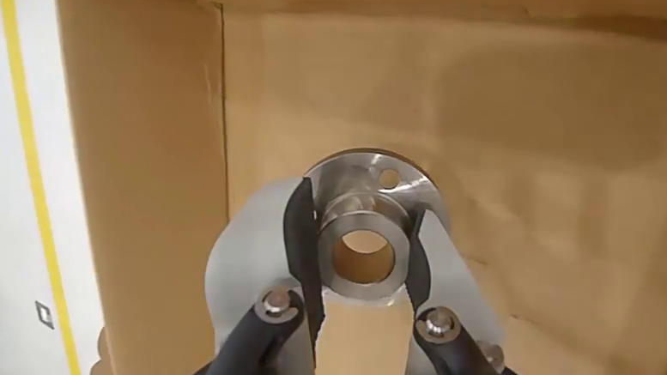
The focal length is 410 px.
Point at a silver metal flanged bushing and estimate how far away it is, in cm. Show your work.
Position in the image: (368, 196)
Edge pixels: (369, 149), (392, 296)
Size in pixels = sqrt((392 - 369)^2 + (296 - 149)^2) = 149 px
Real size ≈ 4.8 cm
Distance = focal length * real size / size in pixels = 410 * 4.8 / 149 = 13.2 cm
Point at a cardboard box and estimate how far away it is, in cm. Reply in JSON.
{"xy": [647, 61], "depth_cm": 11.8}
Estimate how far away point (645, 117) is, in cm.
12.3
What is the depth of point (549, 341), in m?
0.159
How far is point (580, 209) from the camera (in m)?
0.140
